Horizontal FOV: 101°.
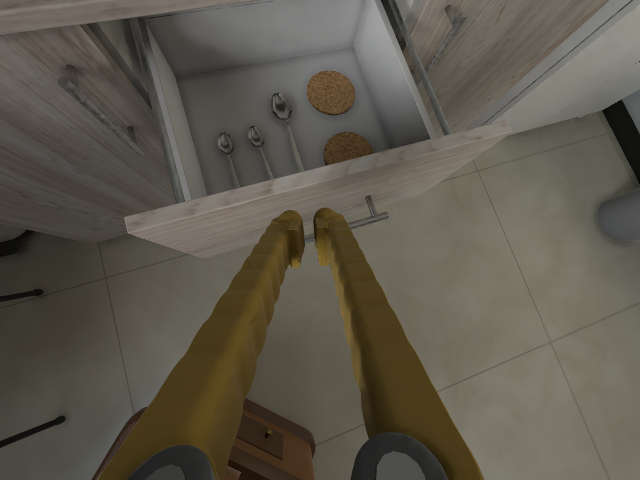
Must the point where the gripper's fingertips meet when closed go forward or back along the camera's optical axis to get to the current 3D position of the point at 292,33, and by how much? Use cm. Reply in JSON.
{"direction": "forward", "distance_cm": 25.8}

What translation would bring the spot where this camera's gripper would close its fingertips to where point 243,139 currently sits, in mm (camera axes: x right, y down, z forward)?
(-135, -184, 264)

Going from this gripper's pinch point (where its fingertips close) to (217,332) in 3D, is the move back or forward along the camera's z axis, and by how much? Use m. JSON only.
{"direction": "back", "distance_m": 0.138}

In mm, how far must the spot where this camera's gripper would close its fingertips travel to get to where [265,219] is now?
143

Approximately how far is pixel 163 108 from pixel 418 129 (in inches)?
15.48

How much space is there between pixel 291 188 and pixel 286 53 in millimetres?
408

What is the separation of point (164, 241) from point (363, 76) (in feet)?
1.661

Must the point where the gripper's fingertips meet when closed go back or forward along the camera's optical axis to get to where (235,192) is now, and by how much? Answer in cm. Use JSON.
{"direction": "forward", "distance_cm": 4.0}

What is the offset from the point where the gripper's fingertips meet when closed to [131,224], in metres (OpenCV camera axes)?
(-0.174, -0.009, 0.022)

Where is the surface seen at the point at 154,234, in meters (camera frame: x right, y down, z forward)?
(-0.176, -0.006, 0.279)

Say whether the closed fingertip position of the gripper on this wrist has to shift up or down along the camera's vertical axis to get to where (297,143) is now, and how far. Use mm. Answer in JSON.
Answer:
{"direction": "up", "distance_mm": 181}

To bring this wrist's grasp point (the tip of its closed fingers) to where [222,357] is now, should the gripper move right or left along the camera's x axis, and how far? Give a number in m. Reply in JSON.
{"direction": "left", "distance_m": 0.022}

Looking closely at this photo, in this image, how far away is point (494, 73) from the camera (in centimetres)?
66.1

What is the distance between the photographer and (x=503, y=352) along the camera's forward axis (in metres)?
1.079

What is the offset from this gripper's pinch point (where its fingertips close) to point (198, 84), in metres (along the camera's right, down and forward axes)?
(-0.225, -0.294, 0.272)

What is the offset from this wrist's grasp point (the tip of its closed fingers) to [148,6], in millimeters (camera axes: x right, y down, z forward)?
(-177, -248, 52)

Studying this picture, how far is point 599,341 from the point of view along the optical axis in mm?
1140

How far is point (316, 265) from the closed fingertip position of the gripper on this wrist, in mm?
823

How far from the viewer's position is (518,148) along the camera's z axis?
49.89 inches

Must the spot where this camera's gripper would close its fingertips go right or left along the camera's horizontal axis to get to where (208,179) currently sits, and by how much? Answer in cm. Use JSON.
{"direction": "left", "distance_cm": 19.3}
